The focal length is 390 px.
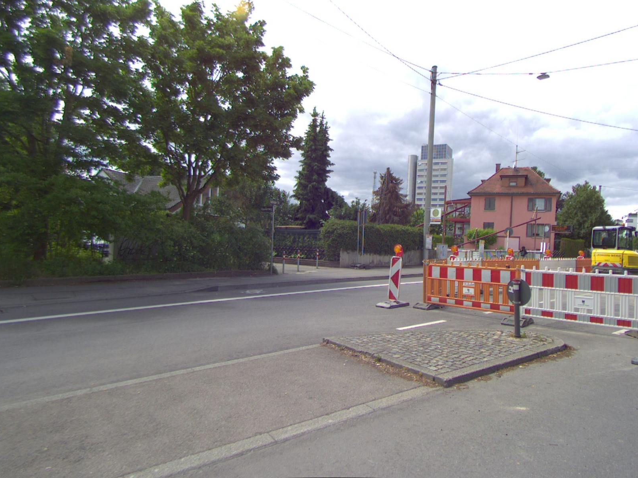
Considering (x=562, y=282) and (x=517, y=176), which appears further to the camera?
(x=517, y=176)

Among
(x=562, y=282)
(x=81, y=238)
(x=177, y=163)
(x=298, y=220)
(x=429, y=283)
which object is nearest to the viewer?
(x=562, y=282)

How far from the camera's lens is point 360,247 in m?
21.5

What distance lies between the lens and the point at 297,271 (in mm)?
16844

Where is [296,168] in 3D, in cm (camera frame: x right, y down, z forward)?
(-142, -442, 2560)

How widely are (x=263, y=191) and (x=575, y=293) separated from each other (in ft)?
57.7

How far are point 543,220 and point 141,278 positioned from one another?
43722 mm

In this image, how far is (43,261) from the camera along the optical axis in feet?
37.3

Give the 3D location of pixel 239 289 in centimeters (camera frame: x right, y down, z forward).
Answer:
(-229, 141, 1144)

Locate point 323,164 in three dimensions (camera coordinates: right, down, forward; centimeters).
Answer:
(36, -482, 2642)

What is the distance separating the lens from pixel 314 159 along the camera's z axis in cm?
2617

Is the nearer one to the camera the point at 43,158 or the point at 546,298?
the point at 546,298

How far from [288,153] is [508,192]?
125ft

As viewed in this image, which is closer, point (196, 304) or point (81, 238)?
point (196, 304)

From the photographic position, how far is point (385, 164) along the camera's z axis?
85.9 ft

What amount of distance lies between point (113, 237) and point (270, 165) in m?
6.35

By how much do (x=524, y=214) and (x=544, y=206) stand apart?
6.80 feet

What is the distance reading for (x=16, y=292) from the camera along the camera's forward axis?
9.56 meters

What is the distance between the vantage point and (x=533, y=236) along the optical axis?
43.7 metres

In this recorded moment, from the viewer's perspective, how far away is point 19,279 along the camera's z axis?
1059 centimetres

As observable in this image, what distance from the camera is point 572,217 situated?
54.9 metres

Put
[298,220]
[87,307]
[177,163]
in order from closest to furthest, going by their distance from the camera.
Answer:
[87,307] < [177,163] < [298,220]

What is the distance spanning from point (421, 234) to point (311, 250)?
6.88m
